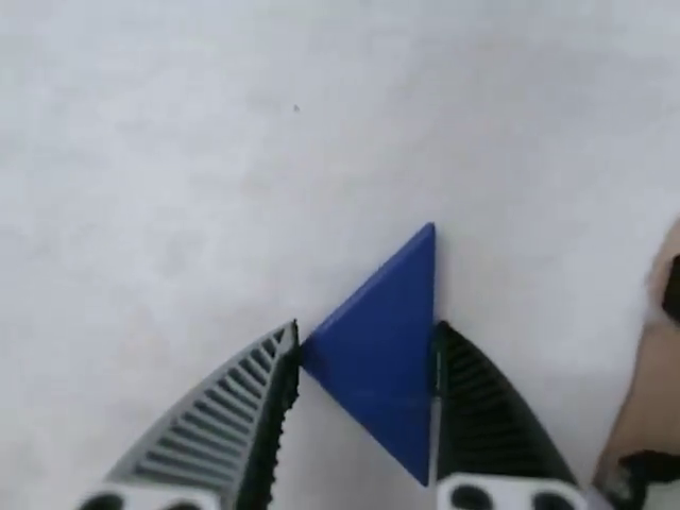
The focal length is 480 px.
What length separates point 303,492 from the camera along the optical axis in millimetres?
130

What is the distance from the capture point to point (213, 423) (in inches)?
3.51

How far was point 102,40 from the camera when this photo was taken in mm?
118

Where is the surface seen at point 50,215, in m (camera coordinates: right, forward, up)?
(-0.076, 0.126, 0.011)

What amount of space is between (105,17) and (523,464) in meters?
0.133

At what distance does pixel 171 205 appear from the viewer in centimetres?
12.2

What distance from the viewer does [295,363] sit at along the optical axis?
0.369 ft

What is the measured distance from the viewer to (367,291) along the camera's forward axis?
0.113 m

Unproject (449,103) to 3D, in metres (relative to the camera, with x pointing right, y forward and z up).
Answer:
(0.025, 0.111, 0.035)

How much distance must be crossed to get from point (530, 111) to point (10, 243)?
0.136m

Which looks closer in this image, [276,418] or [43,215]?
[276,418]

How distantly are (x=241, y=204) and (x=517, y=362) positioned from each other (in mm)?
79

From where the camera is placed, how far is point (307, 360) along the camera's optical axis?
0.116 meters

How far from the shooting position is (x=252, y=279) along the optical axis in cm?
12.3

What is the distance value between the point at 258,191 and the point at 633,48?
91 mm
